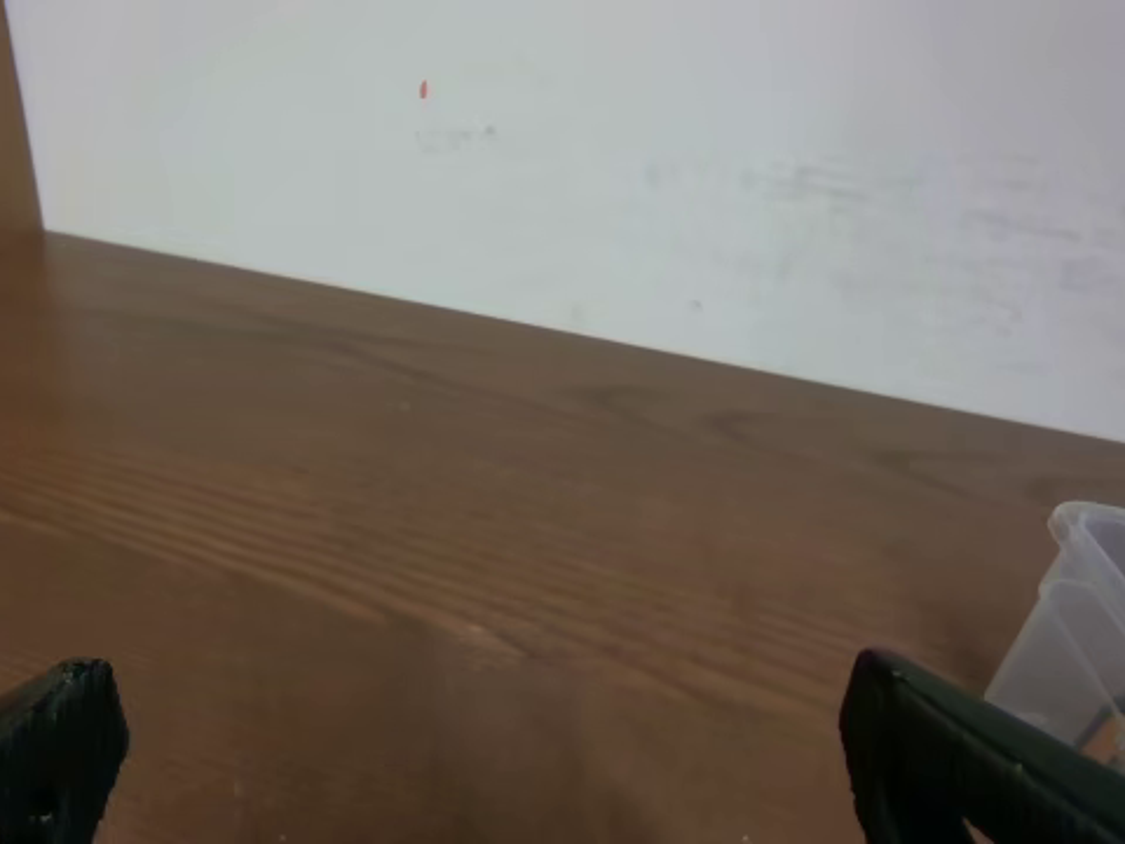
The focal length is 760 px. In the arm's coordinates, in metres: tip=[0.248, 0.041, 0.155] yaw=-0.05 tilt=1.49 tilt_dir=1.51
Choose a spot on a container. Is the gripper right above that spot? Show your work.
Container: at (1102, 681)
Spot straight below the gripper: below the image
Error right in the image ~ 0.212 m
Error up in the image ~ 0.097 m
Image right, in the arm's axes = (cos(yaw), sin(yaw)) = (cos(-0.05), sin(-0.05)) = (0.999, -0.050)
Image up, in the arm's axes = (-sin(yaw), cos(yaw)) = (0.050, 0.999)
Move = error right * image right + error up * image up = 0.212 * (0.999, -0.050) + 0.097 * (0.050, 0.999) = (0.217, 0.086) m
Goal = tip + move = (0.248, 0.041) + (0.217, 0.086) = (0.465, 0.127) m
Length of the move = sqrt(0.217**2 + 0.086**2) = 0.233 m
Lined up (within 0.02 m)? 0.233 >= 0.02, so no
